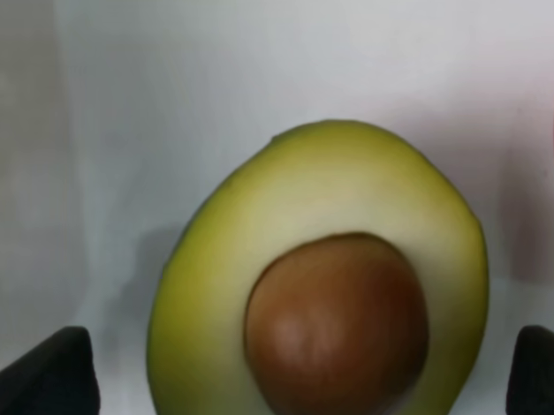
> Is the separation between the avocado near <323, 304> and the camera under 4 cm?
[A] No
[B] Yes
A
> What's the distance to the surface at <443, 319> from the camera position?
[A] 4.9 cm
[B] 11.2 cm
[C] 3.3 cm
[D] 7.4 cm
B
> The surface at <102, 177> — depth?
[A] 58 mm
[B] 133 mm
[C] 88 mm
B
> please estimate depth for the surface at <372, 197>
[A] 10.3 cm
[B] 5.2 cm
A
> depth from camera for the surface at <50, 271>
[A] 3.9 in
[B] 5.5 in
B
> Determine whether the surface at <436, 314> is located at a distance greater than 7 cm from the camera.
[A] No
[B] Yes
B
